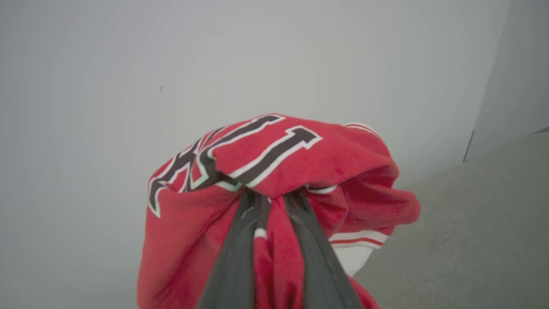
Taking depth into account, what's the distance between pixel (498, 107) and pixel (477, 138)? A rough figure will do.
roughly 10 centimeters

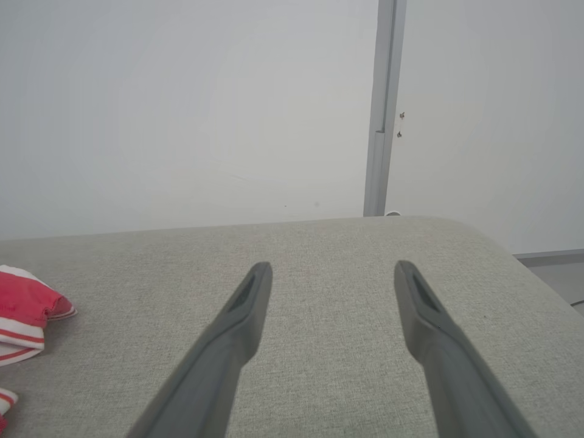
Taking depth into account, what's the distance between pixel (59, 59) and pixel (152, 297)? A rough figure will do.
roughly 44 centimeters

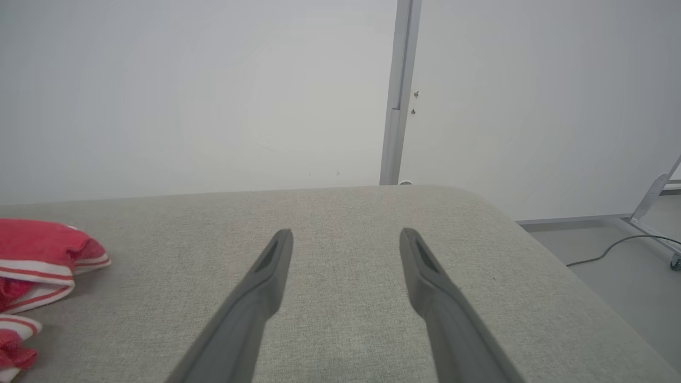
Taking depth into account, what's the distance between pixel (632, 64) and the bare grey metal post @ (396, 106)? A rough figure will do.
roughly 72 centimeters

